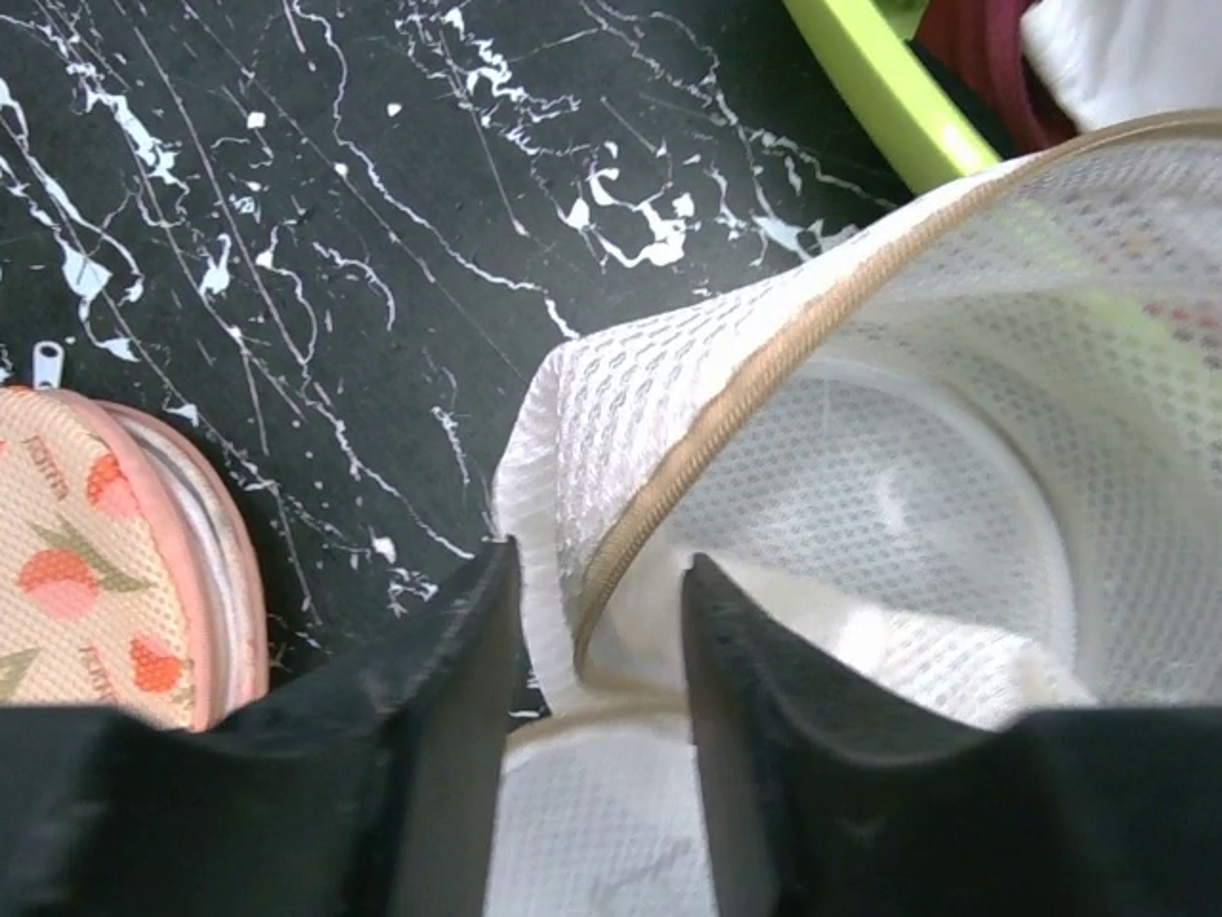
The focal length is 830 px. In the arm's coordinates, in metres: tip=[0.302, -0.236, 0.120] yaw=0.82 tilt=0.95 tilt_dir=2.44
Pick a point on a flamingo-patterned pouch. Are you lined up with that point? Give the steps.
Flamingo-patterned pouch: at (35, 562)
Where the gripper would land if it went straight down: (596, 570)
Error right in the image ≈ -0.181 m
Error up in the image ≈ -0.004 m
Image right, in the arm's axes = (cos(yaw), sin(yaw)) = (cos(0.82), sin(0.82)) = (0.682, 0.731)
Image up, in the arm's axes = (-sin(yaw), cos(yaw)) = (-0.731, 0.682)
Move = error right * image right + error up * image up = -0.181 * (0.682, 0.731) + (-0.004) * (-0.731, 0.682) = (-0.121, -0.135) m
Target = tip + move = (0.302, -0.236) + (-0.121, -0.135) = (0.181, -0.371) m
Distance to move = sqrt((-0.121)^2 + (-0.135)^2) = 0.181 m
Lined up (within 0.02 m)? 0.181 >= 0.02, so no
